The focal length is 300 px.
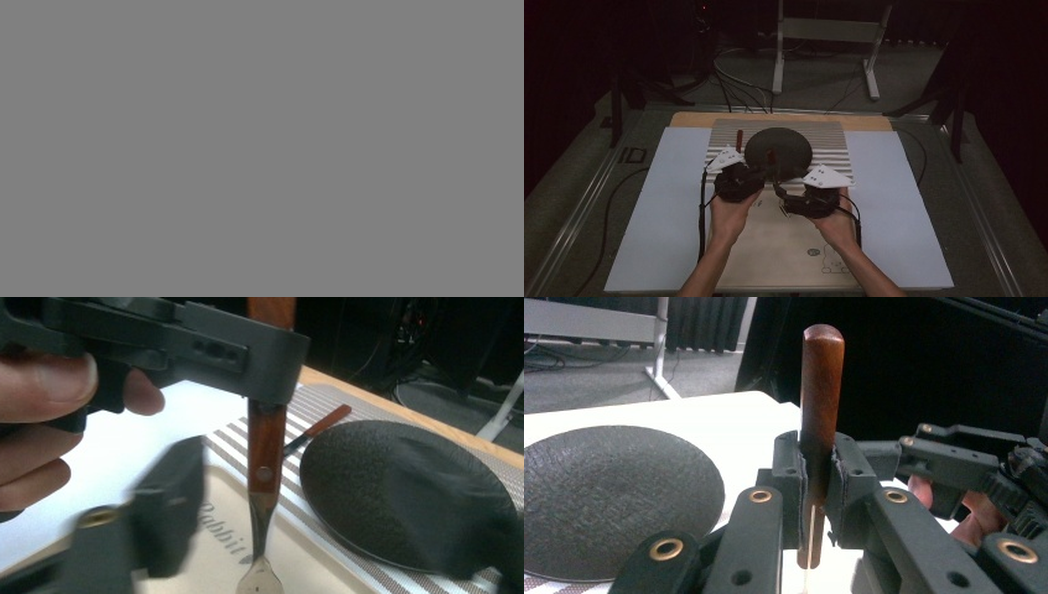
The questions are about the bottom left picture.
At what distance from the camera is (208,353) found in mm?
73

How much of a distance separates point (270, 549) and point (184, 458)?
195mm

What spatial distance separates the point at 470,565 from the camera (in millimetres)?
83

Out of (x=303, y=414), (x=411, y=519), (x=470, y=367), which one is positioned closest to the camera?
(x=411, y=519)

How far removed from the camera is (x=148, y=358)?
0.072 metres

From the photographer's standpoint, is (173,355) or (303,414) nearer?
(173,355)

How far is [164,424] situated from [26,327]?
1.231 ft

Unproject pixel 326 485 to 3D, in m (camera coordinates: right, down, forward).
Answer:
(0.068, 0.042, 0.315)

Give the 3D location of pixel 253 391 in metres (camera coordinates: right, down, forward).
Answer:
(-0.002, -0.014, 0.077)

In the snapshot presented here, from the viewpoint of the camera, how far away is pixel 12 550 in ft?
0.886

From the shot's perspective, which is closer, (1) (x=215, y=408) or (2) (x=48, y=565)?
(2) (x=48, y=565)

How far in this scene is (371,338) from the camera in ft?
4.652

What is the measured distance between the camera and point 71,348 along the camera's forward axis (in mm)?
61

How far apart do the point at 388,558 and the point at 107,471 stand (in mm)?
310

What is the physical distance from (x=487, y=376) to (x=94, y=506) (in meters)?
2.068

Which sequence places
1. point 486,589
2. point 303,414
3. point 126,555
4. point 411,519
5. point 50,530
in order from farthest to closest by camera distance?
point 303,414 → point 50,530 → point 486,589 → point 411,519 → point 126,555

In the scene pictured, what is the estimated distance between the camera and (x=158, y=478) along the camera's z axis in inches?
3.39

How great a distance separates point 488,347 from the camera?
1312mm

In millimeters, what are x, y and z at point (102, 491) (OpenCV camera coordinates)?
(-172, 50, 325)

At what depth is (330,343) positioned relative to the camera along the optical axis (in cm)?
146.0

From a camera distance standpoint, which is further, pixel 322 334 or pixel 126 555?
pixel 322 334

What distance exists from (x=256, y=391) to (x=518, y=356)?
2104 mm

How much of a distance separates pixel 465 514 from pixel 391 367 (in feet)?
5.788
